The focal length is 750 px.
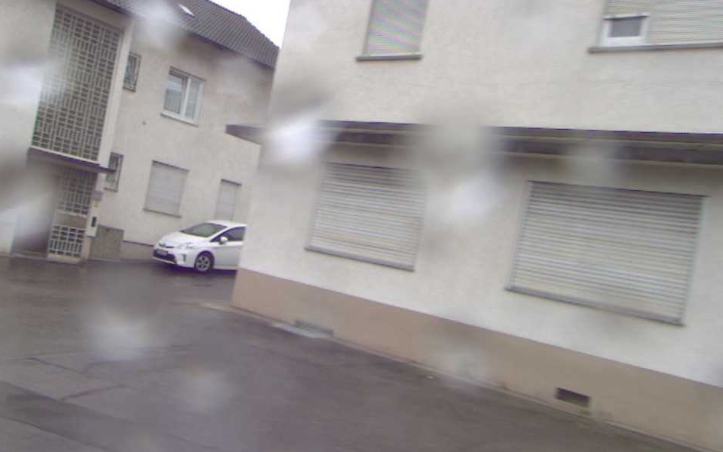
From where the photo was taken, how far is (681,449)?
9038mm

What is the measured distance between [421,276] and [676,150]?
3.86m

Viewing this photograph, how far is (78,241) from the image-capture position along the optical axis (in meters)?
19.3

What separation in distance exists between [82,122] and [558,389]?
45.4ft

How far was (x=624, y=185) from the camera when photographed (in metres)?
10.2

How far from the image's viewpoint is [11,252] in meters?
17.7

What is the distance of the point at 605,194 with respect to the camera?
33.9 feet

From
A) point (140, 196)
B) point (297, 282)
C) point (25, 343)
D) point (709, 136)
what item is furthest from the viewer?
point (140, 196)

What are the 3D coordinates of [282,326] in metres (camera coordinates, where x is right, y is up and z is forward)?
(-1.35, -1.62, 12.55)

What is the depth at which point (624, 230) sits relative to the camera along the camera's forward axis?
1016 cm

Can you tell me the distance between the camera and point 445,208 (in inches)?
458

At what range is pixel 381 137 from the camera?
1187 cm

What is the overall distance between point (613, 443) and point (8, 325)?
7160 millimetres

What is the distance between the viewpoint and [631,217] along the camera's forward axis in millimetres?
10129

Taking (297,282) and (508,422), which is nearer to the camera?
(508,422)

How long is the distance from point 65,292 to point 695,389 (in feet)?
32.1

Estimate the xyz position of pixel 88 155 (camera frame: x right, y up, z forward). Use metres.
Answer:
(-7.27, 1.82, 19.29)

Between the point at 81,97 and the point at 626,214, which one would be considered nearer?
the point at 626,214

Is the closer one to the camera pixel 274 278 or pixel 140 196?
pixel 274 278

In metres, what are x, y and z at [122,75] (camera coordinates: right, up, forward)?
(-6.42, 3.93, 19.67)

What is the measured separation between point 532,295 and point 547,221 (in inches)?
38.7

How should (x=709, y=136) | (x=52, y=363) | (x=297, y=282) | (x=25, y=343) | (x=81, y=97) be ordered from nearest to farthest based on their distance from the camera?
(x=52, y=363) → (x=25, y=343) → (x=709, y=136) → (x=297, y=282) → (x=81, y=97)

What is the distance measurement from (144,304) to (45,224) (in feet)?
24.4
